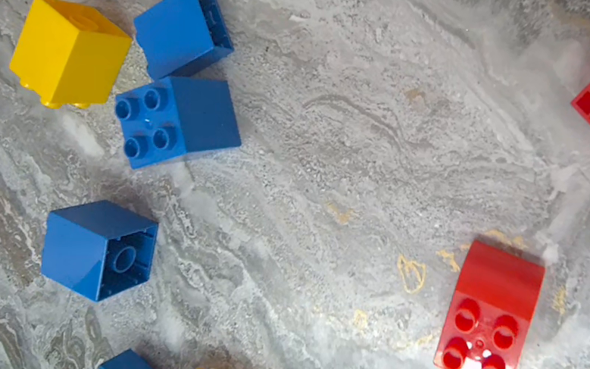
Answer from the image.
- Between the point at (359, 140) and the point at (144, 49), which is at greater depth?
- The point at (144, 49).
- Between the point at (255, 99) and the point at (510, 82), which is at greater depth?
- The point at (255, 99).
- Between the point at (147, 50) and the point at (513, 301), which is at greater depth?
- The point at (147, 50).
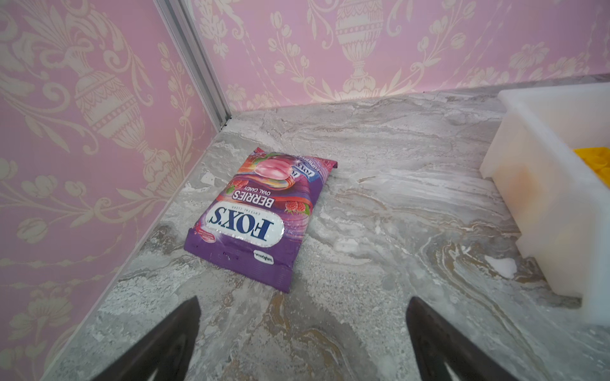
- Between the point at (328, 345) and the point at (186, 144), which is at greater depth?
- The point at (186, 144).
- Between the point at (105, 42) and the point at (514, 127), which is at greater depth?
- The point at (105, 42).
